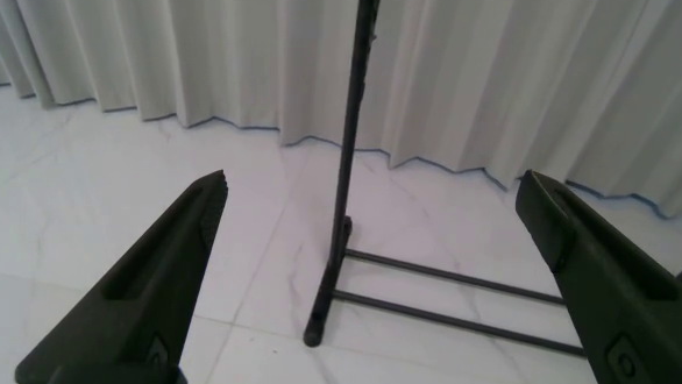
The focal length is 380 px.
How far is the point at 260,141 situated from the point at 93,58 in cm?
66.6

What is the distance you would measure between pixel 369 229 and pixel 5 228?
975 mm

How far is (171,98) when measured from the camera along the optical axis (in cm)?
144.5

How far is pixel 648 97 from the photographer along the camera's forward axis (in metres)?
1.169

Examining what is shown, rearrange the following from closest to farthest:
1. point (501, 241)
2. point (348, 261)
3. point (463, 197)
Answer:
point (348, 261) → point (501, 241) → point (463, 197)

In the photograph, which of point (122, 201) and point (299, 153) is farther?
point (299, 153)

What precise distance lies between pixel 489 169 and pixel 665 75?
57.9 centimetres

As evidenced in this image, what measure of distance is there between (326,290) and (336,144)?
0.684m

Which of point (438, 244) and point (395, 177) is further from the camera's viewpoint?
point (395, 177)

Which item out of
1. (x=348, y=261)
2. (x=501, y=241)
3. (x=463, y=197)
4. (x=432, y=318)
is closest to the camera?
(x=432, y=318)

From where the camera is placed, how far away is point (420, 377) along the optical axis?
2.580ft

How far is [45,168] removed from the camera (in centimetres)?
117.9

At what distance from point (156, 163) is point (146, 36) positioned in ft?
1.478

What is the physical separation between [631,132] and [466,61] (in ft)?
1.995

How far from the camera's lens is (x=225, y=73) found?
1.384 meters

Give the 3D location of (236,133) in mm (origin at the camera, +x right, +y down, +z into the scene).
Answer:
(-400, -227, 1461)

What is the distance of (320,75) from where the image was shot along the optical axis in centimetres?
132.4

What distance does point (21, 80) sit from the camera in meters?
1.440

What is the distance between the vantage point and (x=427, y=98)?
129.0cm

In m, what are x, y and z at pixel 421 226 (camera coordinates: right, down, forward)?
(0.254, 0.108, 1.168)

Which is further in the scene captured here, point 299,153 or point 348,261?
point 299,153

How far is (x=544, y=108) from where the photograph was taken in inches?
47.20

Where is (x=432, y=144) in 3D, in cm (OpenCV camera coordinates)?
(34.5, -17.5, 140.5)
